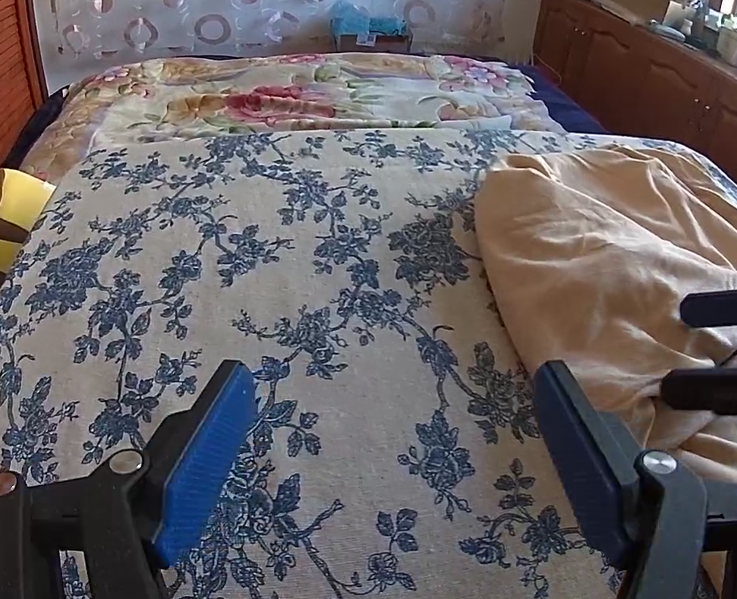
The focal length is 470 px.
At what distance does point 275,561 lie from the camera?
154 millimetres

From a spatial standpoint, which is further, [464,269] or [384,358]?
[464,269]

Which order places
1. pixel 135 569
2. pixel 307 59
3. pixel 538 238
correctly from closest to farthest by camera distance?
1. pixel 135 569
2. pixel 538 238
3. pixel 307 59

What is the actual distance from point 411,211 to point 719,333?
0.685 feet

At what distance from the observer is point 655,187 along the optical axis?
1.066 feet

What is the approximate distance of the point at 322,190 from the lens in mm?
322

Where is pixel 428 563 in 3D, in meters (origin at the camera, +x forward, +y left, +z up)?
(0.157, -0.021, -0.100)

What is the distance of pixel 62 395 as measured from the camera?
19.1cm

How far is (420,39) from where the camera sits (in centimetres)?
188.8

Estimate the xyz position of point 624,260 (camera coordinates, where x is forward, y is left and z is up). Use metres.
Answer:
(0.227, -0.137, 0.018)

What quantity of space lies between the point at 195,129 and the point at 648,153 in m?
0.881

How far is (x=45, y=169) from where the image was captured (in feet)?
2.301

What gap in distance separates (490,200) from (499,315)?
0.083m

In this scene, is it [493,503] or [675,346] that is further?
[675,346]

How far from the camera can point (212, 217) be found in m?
0.294

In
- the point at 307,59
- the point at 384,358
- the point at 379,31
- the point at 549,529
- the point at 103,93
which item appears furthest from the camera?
the point at 379,31

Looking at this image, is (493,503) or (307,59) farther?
(307,59)

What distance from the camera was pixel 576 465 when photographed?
0.082m

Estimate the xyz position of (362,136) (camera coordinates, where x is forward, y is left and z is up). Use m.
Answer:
(0.381, 0.006, 0.137)

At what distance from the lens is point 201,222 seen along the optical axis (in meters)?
0.290

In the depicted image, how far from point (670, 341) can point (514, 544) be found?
0.425 feet

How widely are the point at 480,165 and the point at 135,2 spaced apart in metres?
1.909

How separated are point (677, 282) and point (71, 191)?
1.386 ft
